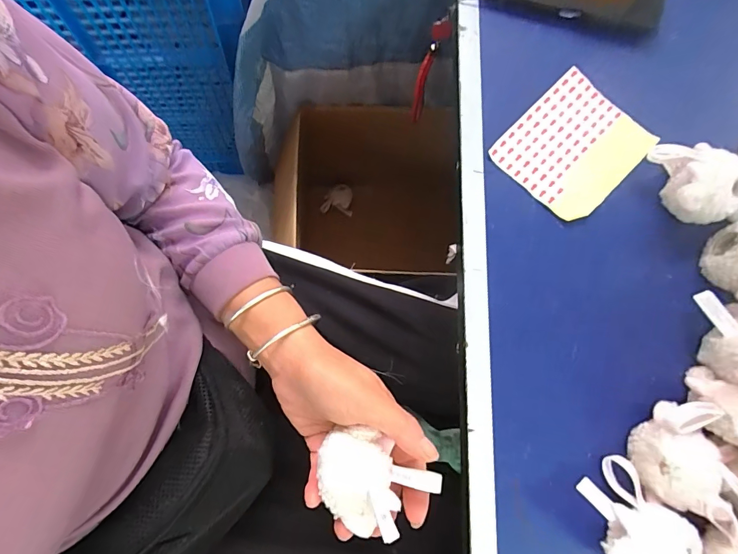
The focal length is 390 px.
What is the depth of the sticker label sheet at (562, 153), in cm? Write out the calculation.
Endpoints: (613, 104), (527, 193)
True span ≈ 11.0 cm
Span in pixels = √((613 - 527)² + (193 - 104)²) = 124 px
Depth = focal length · true span / span in pixels = 390 · 11.0 / 124 = 34.6 cm
